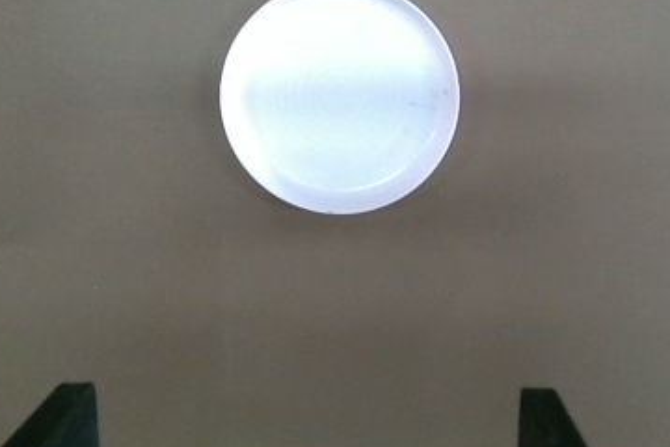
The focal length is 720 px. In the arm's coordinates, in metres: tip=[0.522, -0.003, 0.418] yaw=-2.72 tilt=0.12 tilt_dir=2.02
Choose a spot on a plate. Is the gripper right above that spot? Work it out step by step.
Plate: at (341, 75)
Going straight down, the gripper lands at: (343, 96)
Offset right in the image: about -0.001 m
Offset up in the image: about 0.017 m
Image right, in the arm's axes = (cos(yaw), sin(yaw)) = (cos(-2.72), sin(-2.72)) = (-0.912, -0.409)
Image up, in the arm's axes = (-sin(yaw), cos(yaw)) = (0.409, -0.912)
Move = offset right * image right + offset up * image up = -0.001 * (-0.912, -0.409) + 0.017 * (0.409, -0.912) = (0.008, -0.015) m
Target = tip + move = (0.522, -0.003) + (0.008, -0.015) = (0.530, -0.018) m
Distance to move = sqrt(0.008^2 + (-0.015)^2) = 0.017 m
Lined up (within 0.02 m)? 0.017 < 0.02, so yes
